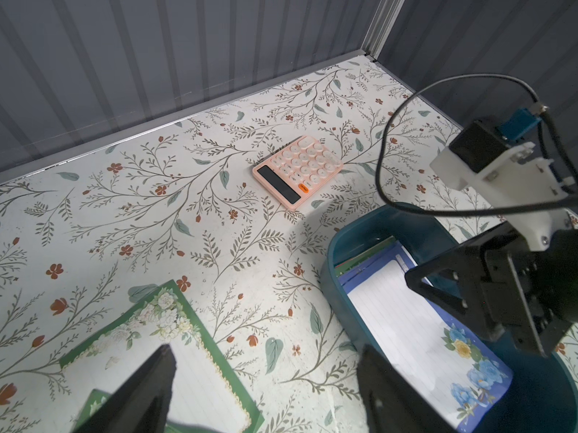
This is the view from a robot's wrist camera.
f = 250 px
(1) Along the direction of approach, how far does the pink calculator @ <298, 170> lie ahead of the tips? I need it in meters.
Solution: 0.305
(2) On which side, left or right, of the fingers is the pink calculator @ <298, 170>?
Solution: right
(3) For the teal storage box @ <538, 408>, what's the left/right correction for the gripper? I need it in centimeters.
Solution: right by 27.0
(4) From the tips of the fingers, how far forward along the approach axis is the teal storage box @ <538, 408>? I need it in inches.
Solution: 2.9
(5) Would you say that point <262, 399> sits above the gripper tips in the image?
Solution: no
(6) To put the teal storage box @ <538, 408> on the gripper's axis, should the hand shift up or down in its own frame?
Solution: down
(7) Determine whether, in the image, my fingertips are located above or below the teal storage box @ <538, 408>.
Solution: above
